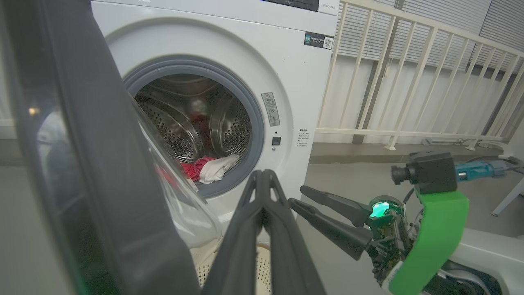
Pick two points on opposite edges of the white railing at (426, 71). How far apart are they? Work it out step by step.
Real span ~ 85.7 cm
Edge pixels: (412, 137), (437, 21)
Apparent span = sqrt((437 - 412)**2 + (137 - 21)**2) = 119 px
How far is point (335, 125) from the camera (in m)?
1.60
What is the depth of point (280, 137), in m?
0.49
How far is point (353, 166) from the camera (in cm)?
149.2
